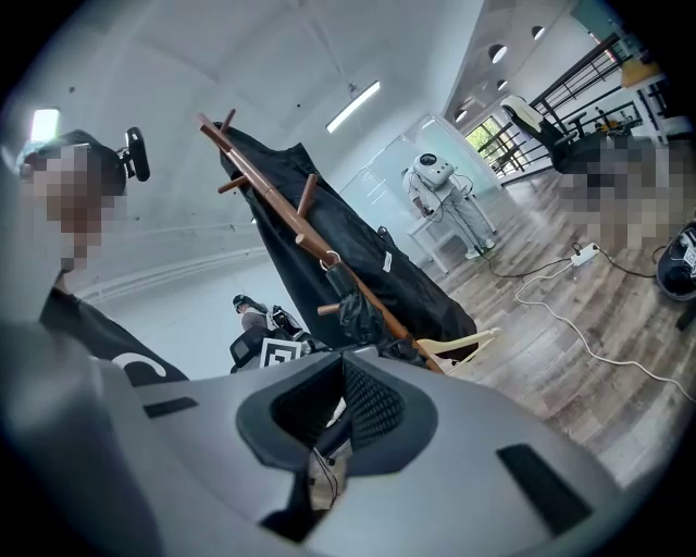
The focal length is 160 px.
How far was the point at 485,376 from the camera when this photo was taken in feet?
2.355

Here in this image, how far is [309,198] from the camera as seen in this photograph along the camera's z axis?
1.061 feet

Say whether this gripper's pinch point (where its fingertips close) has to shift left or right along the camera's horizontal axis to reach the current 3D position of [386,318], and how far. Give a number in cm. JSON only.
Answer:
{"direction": "right", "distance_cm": 8.4}

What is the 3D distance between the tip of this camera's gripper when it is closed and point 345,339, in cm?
35.6

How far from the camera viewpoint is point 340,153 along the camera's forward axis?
3610 millimetres

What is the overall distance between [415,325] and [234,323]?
3537mm

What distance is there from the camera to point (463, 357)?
38.2cm

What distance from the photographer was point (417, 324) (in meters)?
0.338

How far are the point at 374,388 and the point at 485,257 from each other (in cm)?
246.6

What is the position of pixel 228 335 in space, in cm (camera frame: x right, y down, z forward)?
(-225.9, 113.5, 259.4)

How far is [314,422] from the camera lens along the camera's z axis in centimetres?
7.2

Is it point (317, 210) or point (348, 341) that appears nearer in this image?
point (317, 210)

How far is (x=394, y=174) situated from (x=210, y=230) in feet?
14.013

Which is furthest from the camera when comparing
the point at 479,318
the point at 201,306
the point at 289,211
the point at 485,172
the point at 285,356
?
the point at 485,172

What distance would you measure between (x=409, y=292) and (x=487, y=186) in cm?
441.6

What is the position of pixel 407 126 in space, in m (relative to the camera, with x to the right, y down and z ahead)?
(1.393, -3.550, 2.999)

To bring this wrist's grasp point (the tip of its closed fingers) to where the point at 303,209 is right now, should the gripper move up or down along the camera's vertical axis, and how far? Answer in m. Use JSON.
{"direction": "up", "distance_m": 0.191}

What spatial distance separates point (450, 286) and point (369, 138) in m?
3.855

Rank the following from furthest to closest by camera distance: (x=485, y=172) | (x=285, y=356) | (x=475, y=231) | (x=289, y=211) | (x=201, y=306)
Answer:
1. (x=485, y=172)
2. (x=201, y=306)
3. (x=475, y=231)
4. (x=289, y=211)
5. (x=285, y=356)

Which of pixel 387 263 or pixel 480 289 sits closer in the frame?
pixel 387 263

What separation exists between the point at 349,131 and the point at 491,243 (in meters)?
3.689

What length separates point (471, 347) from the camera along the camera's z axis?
0.372m

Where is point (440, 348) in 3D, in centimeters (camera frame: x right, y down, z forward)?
(22.9, 18.2, 35.7)

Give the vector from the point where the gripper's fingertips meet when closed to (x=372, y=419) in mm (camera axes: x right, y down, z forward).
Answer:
(20, 24, -36)

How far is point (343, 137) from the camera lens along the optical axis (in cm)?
317.9

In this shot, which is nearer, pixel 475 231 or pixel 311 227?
pixel 311 227

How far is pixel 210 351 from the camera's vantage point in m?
2.177
